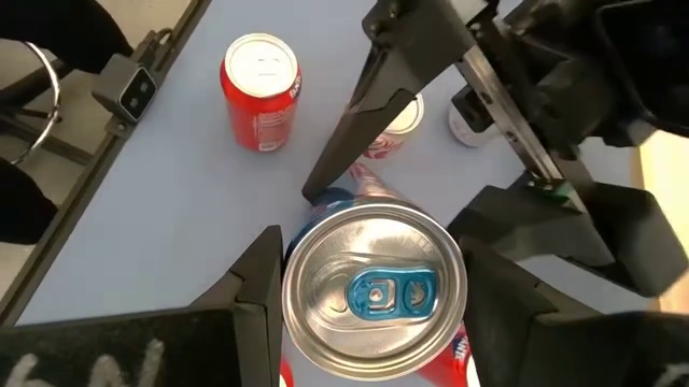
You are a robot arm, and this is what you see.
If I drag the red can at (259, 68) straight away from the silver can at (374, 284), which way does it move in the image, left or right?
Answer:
Left
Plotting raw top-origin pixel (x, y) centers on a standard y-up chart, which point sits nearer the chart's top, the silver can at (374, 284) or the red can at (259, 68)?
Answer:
The silver can
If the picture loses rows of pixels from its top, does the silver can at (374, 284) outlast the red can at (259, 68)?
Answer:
Yes
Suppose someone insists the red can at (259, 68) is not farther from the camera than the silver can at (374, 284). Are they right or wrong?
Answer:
Wrong
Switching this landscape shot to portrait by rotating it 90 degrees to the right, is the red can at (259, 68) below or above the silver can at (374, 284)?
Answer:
Above
